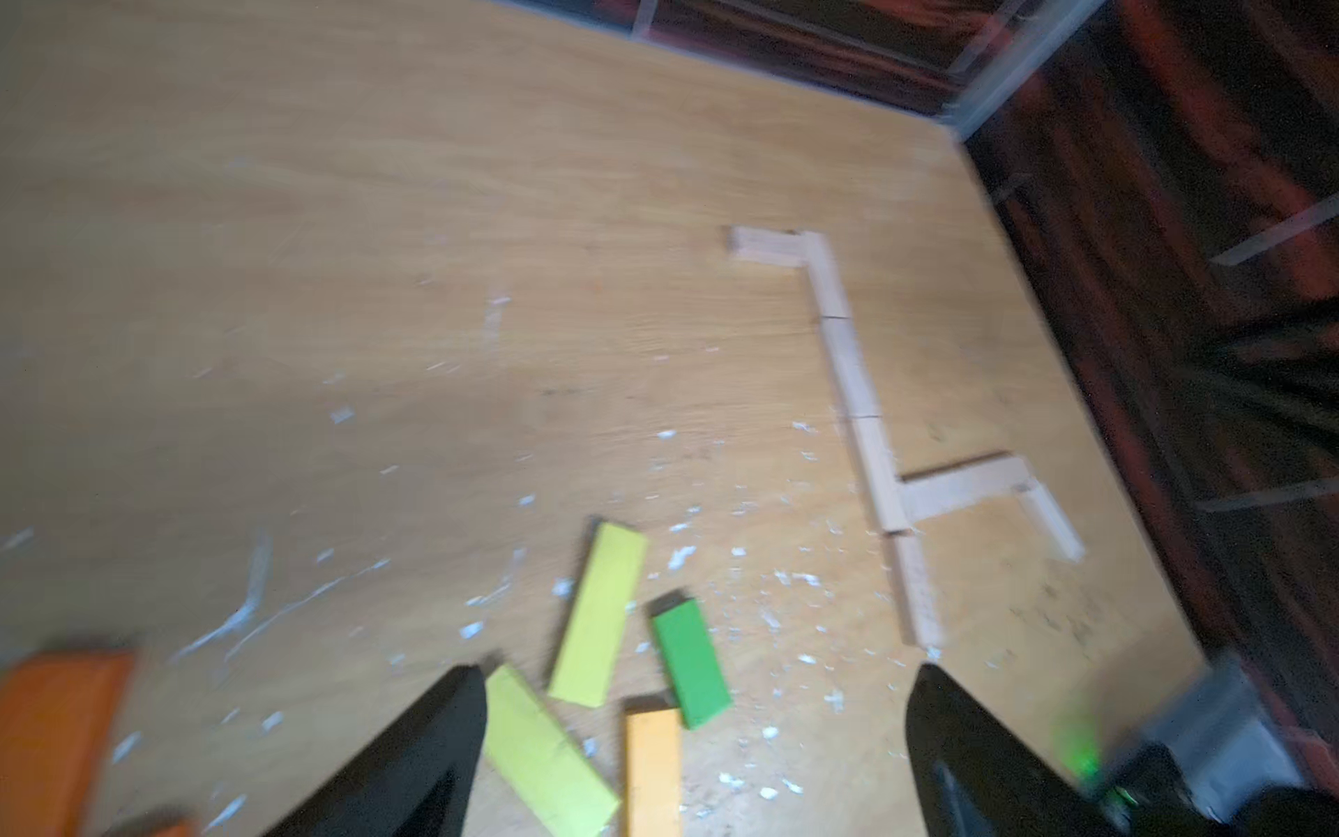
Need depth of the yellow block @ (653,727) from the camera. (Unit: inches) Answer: 10.0 inches
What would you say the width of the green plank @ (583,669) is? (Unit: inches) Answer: 1.2 inches
